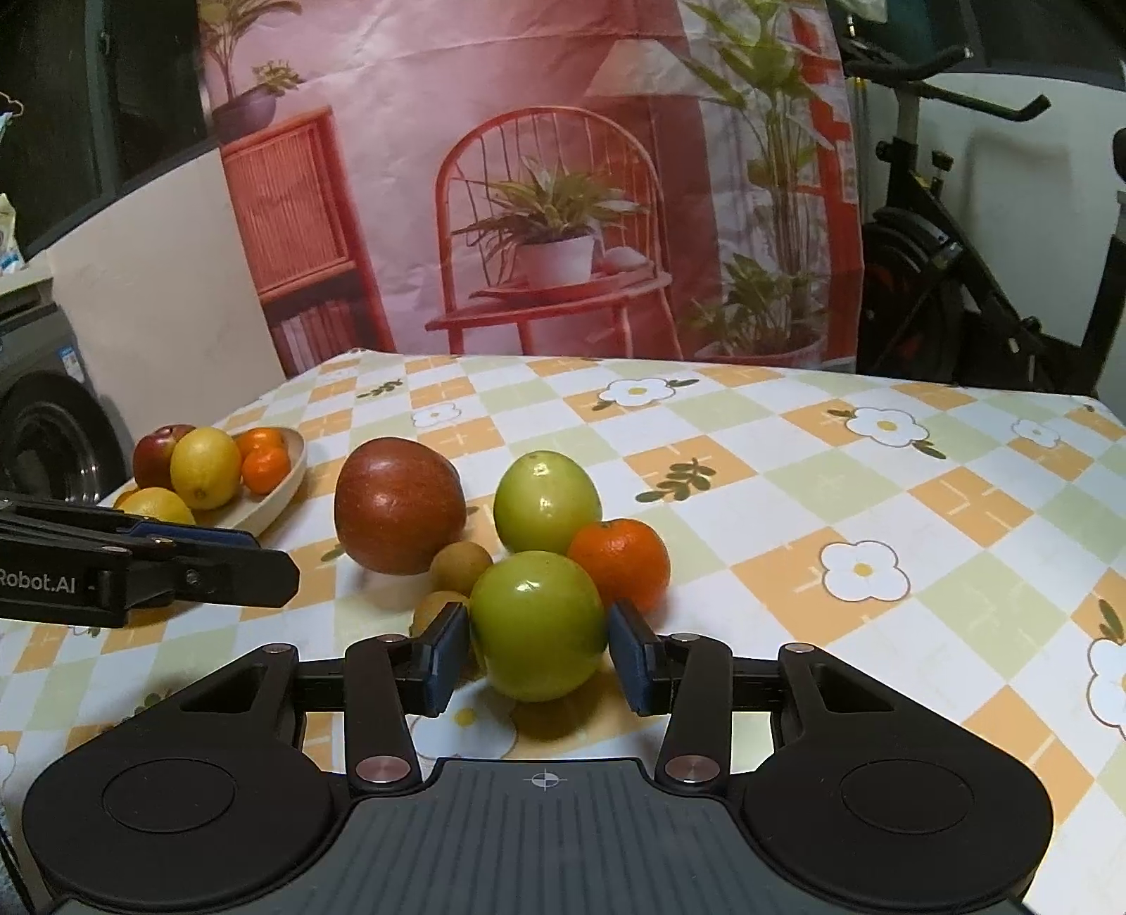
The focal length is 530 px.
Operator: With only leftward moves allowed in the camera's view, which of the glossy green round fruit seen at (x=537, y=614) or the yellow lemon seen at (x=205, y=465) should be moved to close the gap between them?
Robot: The glossy green round fruit.
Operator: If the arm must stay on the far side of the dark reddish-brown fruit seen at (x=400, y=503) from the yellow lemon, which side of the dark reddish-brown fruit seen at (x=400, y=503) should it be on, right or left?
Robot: Right.
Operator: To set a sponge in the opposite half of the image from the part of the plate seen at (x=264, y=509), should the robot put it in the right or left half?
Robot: Right.
